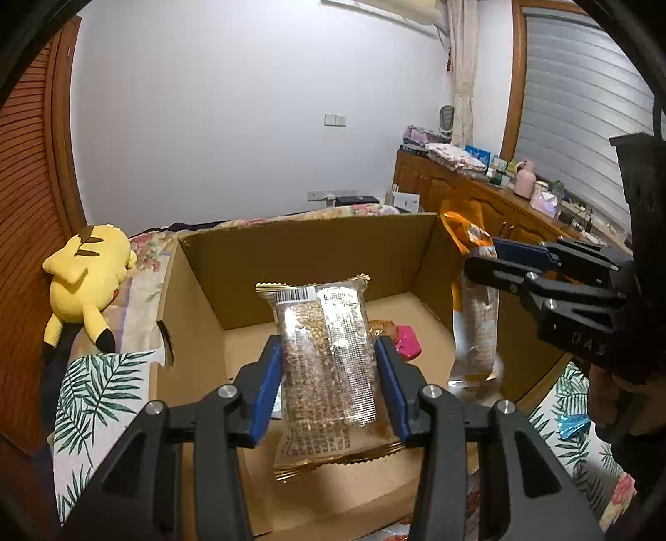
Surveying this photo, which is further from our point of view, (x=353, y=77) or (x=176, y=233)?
(x=353, y=77)

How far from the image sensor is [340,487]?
152 mm

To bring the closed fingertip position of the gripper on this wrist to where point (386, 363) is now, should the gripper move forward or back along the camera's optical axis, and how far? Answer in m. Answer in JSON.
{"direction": "back", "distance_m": 0.036}

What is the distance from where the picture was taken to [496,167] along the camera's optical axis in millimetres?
1412

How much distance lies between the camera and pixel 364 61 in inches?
54.55

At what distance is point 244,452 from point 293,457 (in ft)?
0.422

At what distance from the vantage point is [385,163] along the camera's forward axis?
6.573 ft

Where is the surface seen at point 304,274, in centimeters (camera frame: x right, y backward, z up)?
(-2.8, -27.6, 0.2)

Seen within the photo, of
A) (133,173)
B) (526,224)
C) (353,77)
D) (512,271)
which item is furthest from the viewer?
(353,77)

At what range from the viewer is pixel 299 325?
114 millimetres

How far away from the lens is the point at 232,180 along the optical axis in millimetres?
1631

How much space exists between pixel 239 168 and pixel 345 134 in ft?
2.724

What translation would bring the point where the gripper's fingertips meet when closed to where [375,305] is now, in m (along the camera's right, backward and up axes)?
(0.060, -0.206, -0.004)

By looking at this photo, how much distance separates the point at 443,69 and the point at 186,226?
2.374 meters

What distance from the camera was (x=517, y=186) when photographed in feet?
3.983

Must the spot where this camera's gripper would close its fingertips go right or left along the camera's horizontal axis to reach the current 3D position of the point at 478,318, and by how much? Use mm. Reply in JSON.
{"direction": "right", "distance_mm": 94}

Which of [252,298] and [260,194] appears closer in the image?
[252,298]

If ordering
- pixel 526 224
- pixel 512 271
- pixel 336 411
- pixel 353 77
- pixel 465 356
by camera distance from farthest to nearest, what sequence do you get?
pixel 353 77 → pixel 526 224 → pixel 465 356 → pixel 512 271 → pixel 336 411

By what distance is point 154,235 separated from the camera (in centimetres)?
89.5

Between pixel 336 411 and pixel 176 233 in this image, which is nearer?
pixel 336 411

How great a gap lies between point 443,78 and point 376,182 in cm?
123.2

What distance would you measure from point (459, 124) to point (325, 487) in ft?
7.011

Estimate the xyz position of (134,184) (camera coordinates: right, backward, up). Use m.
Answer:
(-1.364, -1.306, 0.635)

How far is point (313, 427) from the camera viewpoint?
93 mm

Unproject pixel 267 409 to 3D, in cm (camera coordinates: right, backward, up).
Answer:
(-2.2, -7.7, -4.5)

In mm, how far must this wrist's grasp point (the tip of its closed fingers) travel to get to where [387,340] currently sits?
34

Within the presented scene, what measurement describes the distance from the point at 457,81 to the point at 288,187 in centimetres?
161.0
